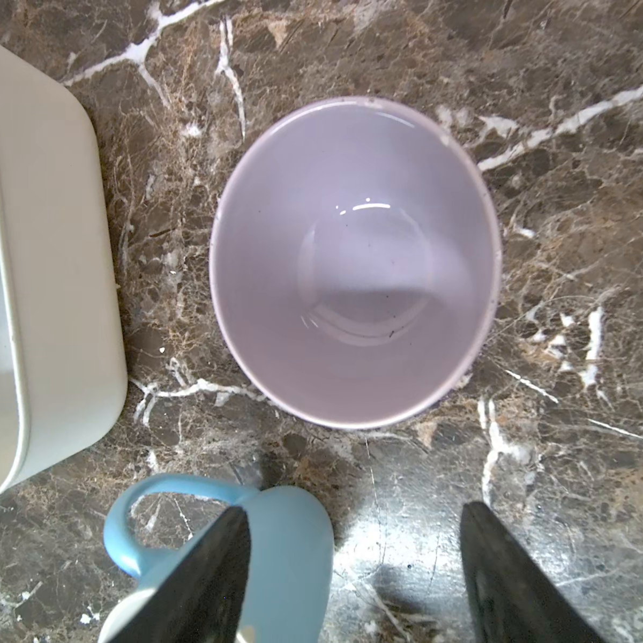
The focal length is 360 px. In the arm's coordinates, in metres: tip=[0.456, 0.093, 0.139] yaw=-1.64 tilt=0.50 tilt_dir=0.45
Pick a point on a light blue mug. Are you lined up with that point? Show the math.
Light blue mug: pixel (290, 525)
Where the gripper would land: (407, 401)
Error right in the picture ~ -0.057 m
Error up in the picture ~ -0.055 m
Picture right, in the arm's axes = (cos(yaw), sin(yaw)) = (cos(-1.64), sin(-1.64)) = (-0.069, -0.998)
Picture up, in the arm's axes = (-sin(yaw), cos(yaw)) = (0.998, -0.069)
Move = error right * picture right + error up * picture up = -0.057 * (-0.069, -0.998) + (-0.055) * (0.998, -0.069) = (-0.051, 0.061) m
Target = tip + move = (0.456, 0.093) + (-0.051, 0.061) = (0.405, 0.154) m
Length of the move = sqrt((-0.051)**2 + 0.061**2) = 0.080 m
Lined up (within 0.02 m)? 0.080 >= 0.02, so no
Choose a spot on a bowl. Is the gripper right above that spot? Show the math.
Bowl: pixel (354, 242)
Where the gripper would land: (407, 401)
Error right in the picture ~ -0.022 m
Error up in the picture ~ 0.083 m
Picture right, in the arm's axes = (cos(yaw), sin(yaw)) = (cos(-1.64), sin(-1.64)) = (-0.069, -0.998)
Picture up, in the arm's axes = (-sin(yaw), cos(yaw)) = (0.998, -0.069)
Move = error right * picture right + error up * picture up = -0.022 * (-0.069, -0.998) + 0.083 * (0.998, -0.069) = (0.084, 0.016) m
Target = tip + move = (0.456, 0.093) + (0.084, 0.016) = (0.540, 0.109) m
Length of the move = sqrt(0.084**2 + 0.016**2) = 0.086 m
Lined up (within 0.02 m)? 0.086 >= 0.02, so no
